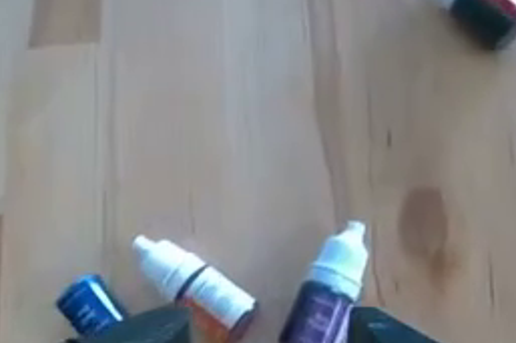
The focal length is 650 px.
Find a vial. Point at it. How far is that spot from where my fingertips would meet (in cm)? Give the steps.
Where the fingertips would meet: pixel (278, 333), depth ≈ 10.9 cm
Vial: pixel (314, 331), depth ≈ 20.6 cm
Ahead = object depth - fingertip depth = 20.6 - 10.9 = 9.7 cm
Right of the fingertips ≈ 2.1 cm
Down from the fingertips ≈ 1.6 cm
Distance = √(ahead² + right² + down²) = √(9.7² + 2.1² + 1.6²) = 10.1 cm
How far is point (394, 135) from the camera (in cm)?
24.0
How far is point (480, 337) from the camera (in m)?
0.217
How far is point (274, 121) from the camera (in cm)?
24.7
